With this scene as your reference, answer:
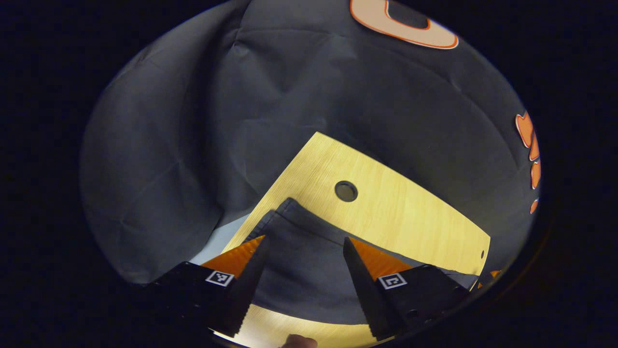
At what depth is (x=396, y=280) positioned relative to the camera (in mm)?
61

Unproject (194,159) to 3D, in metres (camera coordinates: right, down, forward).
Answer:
(-0.389, -0.068, 0.420)

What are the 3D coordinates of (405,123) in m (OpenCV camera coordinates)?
(0.244, -0.153, 0.311)

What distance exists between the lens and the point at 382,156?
1.447 feet

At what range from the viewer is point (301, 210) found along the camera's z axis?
0.302 m

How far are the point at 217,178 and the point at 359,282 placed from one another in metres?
0.688

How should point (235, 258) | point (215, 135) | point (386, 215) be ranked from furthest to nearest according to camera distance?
1. point (215, 135)
2. point (386, 215)
3. point (235, 258)

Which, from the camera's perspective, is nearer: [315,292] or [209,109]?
[315,292]

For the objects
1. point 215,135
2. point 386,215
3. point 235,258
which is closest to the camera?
point 235,258

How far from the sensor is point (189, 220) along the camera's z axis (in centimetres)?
50.8

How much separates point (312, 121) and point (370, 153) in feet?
0.717

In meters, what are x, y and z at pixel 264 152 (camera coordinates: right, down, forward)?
(-0.183, -0.117, 0.620)

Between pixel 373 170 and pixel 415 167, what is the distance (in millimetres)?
141

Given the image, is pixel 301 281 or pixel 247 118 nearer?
pixel 301 281

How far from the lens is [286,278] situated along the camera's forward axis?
0.695ft

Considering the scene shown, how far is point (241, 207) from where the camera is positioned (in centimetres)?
81.8

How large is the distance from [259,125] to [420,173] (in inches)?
23.38

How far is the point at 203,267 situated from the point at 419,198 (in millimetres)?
523

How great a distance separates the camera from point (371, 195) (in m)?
0.363

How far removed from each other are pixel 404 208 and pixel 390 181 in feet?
0.326

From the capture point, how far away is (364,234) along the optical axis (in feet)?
0.972

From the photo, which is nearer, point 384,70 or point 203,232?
point 384,70

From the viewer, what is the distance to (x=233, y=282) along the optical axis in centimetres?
6.3
